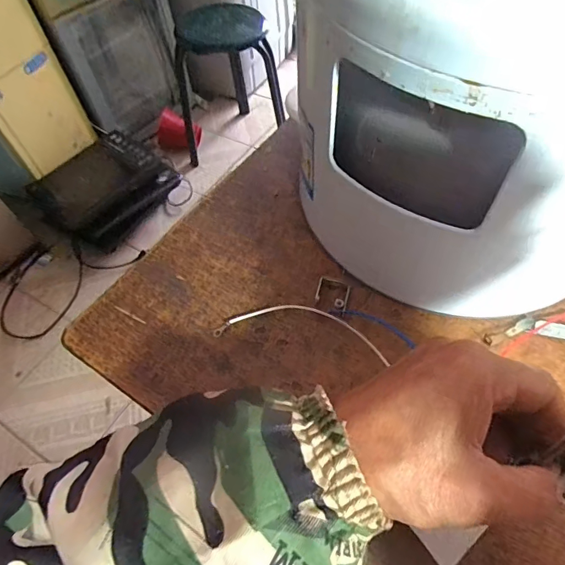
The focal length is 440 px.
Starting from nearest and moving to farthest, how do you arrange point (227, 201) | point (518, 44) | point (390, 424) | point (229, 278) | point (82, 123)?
point (518, 44) → point (390, 424) → point (229, 278) → point (227, 201) → point (82, 123)

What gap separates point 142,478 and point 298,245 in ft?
0.678

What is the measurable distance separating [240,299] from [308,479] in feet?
0.539

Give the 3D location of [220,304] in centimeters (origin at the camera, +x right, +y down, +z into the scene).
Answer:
(-4.6, 1.7, 32.5)

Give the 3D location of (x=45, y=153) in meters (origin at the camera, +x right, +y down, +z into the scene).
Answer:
(-0.610, -0.333, 1.148)

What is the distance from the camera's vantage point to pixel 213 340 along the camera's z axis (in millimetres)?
310

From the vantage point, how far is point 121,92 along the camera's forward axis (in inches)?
51.97

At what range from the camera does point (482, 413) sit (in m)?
0.190

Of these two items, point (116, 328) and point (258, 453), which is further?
point (116, 328)

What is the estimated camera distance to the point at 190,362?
301 mm

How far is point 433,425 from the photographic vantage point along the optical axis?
0.620 feet

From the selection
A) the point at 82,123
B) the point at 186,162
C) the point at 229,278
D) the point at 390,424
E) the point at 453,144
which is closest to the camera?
the point at 390,424

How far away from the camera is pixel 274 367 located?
11.82 inches

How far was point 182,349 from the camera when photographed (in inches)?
12.06

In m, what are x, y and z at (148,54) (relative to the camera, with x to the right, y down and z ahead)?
(-0.428, -0.729, 1.417)

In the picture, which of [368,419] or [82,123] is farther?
[82,123]

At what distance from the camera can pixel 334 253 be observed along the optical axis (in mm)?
343

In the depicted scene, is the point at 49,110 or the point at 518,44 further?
the point at 49,110

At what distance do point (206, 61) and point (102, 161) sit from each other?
1.797 feet

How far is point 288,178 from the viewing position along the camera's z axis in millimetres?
388

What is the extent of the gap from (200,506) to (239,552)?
0.086ft

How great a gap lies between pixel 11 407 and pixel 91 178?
0.621m

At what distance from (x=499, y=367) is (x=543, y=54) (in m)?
0.129
